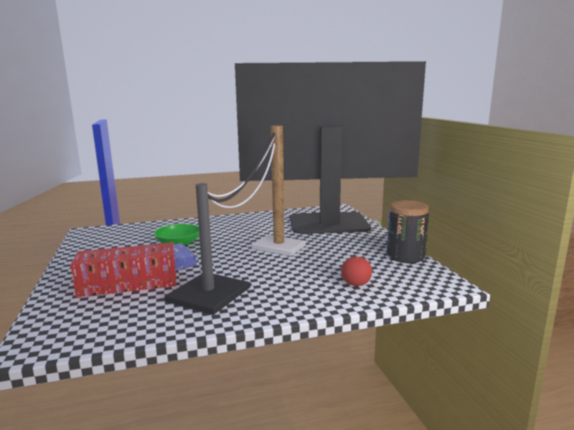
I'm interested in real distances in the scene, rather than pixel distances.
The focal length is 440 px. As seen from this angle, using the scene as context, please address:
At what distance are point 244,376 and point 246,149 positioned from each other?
0.90 m

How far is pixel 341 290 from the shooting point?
86.8 centimetres

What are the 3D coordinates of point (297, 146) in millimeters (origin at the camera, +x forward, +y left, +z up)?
(1203, -28, 188)

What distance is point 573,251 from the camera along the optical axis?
1838 millimetres

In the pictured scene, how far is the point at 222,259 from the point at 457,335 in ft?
2.20

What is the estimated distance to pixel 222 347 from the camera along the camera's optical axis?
718mm

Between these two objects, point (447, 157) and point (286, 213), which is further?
point (286, 213)

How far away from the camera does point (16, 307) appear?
217.2cm

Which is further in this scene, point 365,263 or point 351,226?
point 351,226

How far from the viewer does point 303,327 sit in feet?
2.46

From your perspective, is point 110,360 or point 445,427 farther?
point 445,427

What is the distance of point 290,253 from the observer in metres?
1.04

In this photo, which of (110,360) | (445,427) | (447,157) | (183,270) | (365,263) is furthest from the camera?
(445,427)

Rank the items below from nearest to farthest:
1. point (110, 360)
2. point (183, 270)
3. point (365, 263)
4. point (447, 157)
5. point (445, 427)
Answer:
point (110, 360) < point (365, 263) < point (183, 270) < point (447, 157) < point (445, 427)

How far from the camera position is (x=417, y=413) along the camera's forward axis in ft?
4.70

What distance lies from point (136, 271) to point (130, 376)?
3.175 feet

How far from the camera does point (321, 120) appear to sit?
1.19m

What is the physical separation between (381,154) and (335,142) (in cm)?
14.2

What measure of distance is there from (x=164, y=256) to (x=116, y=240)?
0.36 meters

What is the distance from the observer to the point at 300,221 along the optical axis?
4.149ft

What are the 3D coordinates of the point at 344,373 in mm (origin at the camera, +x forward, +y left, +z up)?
(1647, -217, -596)

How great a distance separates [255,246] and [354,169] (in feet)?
1.21

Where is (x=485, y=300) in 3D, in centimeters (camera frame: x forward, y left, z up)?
(84.6, -38.2, -16.5)
